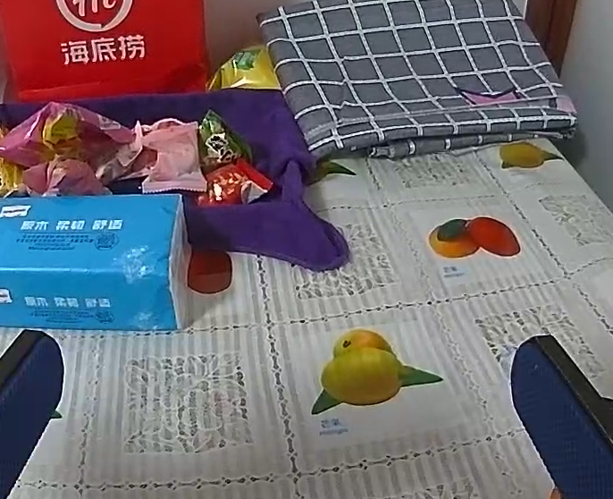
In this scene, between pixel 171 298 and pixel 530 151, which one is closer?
pixel 171 298

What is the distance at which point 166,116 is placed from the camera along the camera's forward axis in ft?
1.89

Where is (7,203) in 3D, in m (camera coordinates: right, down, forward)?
(-0.233, -0.031, 0.385)

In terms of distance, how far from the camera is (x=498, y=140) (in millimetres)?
574

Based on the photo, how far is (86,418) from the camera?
0.32 metres

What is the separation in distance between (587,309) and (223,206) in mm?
299

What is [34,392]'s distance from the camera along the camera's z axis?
9.5cm

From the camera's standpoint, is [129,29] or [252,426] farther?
[129,29]

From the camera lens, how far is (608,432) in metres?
0.08

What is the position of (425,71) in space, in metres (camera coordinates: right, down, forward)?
(0.141, -0.204, 0.607)

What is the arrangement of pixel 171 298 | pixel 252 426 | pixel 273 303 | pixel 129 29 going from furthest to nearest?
pixel 129 29 → pixel 273 303 → pixel 171 298 → pixel 252 426

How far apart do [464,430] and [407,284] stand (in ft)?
0.43

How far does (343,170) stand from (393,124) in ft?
0.23

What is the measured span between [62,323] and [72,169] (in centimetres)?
12.4

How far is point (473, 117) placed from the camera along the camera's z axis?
55.8 centimetres

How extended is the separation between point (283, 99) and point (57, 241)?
0.984 ft

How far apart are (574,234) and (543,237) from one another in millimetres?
31

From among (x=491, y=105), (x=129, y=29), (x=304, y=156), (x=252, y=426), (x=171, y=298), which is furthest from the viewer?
(x=491, y=105)

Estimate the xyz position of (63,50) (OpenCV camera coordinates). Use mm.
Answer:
(-266, -212, 531)

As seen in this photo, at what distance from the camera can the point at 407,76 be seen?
60.0 cm

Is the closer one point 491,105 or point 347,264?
point 347,264

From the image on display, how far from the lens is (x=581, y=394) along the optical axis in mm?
87

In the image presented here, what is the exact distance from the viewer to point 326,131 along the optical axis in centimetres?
52.4
